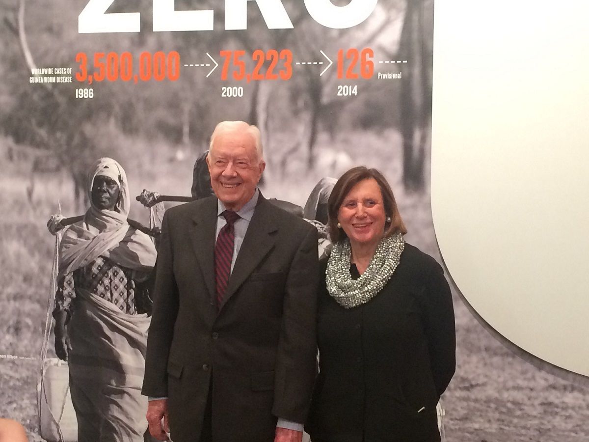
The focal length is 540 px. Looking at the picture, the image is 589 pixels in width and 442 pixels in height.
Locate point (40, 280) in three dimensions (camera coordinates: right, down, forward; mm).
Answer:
(-1175, 273, 2480)

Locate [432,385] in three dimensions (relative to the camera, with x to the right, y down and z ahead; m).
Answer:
(0.43, 0.52, 1.70)

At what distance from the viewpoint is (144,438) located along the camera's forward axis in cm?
243

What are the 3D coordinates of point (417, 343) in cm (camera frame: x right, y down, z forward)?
(38, 38, 166)

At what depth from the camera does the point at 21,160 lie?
2457 millimetres

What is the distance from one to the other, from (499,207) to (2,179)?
220 centimetres

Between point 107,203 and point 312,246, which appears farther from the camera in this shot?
point 107,203

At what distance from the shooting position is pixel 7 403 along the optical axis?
2.56m

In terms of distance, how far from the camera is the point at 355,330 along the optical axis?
163cm

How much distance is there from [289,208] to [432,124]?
2.24 feet

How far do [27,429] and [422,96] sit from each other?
236cm

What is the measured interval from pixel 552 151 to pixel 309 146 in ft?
3.21

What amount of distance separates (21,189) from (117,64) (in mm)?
726

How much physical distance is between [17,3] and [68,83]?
1.45 feet

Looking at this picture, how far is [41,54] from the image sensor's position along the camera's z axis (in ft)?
7.98

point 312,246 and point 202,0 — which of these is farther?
point 202,0

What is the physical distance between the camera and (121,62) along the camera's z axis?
2383mm

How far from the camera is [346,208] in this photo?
170cm

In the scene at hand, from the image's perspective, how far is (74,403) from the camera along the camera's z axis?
8.13 feet

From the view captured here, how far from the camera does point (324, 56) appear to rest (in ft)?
7.38
